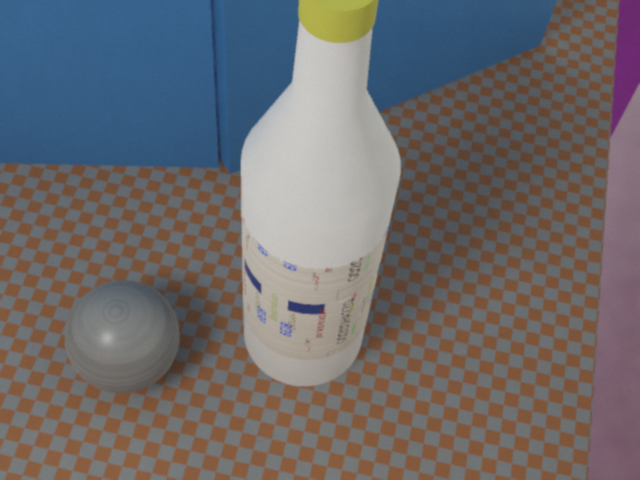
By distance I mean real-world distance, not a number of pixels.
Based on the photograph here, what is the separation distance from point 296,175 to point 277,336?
14.7cm

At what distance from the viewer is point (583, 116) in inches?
28.32

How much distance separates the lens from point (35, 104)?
0.612 meters

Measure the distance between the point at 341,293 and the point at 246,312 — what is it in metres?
0.088

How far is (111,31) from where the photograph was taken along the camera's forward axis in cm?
55.6

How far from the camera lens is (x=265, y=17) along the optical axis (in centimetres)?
55.6

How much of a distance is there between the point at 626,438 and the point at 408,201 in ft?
1.766

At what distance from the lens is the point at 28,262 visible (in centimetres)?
62.7

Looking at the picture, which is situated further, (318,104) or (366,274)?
(366,274)

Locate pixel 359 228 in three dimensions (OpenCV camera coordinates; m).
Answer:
(0.018, -0.005, 0.443)

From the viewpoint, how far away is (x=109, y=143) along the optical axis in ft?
2.127

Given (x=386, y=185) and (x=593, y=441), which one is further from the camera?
(x=593, y=441)

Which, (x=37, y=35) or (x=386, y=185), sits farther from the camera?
(x=37, y=35)

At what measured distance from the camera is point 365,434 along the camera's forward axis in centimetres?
58.1

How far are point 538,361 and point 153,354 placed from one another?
0.245 meters

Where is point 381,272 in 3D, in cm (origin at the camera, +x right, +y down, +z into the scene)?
(4.1, 2.2, 64.0)

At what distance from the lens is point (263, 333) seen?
1.809ft

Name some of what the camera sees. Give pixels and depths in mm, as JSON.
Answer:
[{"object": "ball", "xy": [122, 336], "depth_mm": 536}]
